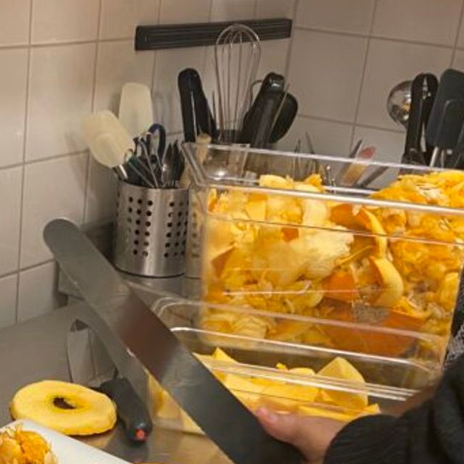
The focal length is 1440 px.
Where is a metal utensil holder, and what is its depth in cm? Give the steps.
Pixel: (151, 230)
Opposite edges: (149, 275), (153, 189)
Apparent size = sqrt((153 - 149)^2 + (275 - 189)^2) = 86 px
Physical size: about 10.1 cm
Distance = focal length * physical size / apparent size = 1440 * 10.1 / 86 = 169.1 cm
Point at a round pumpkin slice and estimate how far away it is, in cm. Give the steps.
Pixel: (64, 407)
Opposite edges: (12, 398), (117, 417)
Apparent size = sqrt((117 - 12)^2 + (417 - 398)^2) = 107 px
Physical size: about 10.1 cm
Distance = focal length * physical size / apparent size = 1440 * 10.1 / 107 = 135.9 cm
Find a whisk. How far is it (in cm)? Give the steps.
Pixel: (234, 77)
Opposite edges: (225, 142), (241, 23)
Apparent size = sqrt((241 - 225)^2 + (142 - 23)^2) = 120 px
Physical size: about 15.8 cm
Distance = focal length * physical size / apparent size = 1440 * 15.8 / 120 = 189.6 cm
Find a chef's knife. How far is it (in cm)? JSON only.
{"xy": [167, 354], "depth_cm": 123.0}
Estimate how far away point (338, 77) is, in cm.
201.1
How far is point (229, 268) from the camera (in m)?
1.464
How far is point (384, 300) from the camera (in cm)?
144.2
